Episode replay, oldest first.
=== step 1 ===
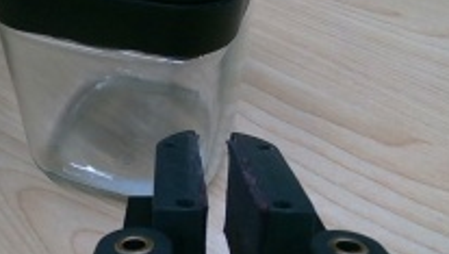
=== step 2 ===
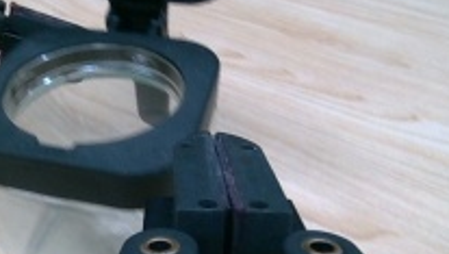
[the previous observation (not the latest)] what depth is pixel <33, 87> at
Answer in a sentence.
The camera's distance to pixel <33, 87> comes out to 13.8 cm.

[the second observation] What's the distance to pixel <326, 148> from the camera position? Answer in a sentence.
Pixel <326, 148> is at a depth of 25.7 cm.

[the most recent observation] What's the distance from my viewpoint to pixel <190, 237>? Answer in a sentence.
The depth of pixel <190, 237> is 7.5 cm.

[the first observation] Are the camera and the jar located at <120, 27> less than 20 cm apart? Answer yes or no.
yes

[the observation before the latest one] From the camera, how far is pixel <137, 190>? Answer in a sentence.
Pixel <137, 190> appears at a camera distance of 16.6 cm.

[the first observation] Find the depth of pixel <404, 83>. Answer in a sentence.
Pixel <404, 83> appears at a camera distance of 24.0 cm.

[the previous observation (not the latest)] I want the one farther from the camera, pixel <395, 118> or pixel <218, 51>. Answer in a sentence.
Ranking pixel <395, 118> and pixel <218, 51> by depth, the farther comes out as pixel <395, 118>.

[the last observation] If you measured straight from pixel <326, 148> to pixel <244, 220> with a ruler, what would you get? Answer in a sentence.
As the crow flies, pixel <326, 148> to pixel <244, 220> is 18.5 cm.

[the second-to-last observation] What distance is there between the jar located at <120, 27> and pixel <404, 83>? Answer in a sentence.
Measured point to point, the jar located at <120, 27> and pixel <404, 83> are 16.4 cm apart.

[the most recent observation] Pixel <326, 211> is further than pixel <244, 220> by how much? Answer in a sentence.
How much farther pixel <326, 211> is than pixel <244, 220> from the camera: 14.2 cm.

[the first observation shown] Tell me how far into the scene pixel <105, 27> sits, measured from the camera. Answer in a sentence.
The z-distance from the camera to pixel <105, 27> is 12.1 cm.

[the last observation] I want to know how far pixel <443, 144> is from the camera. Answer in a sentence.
From where the picture was taken, pixel <443, 144> is about 26.8 cm away.

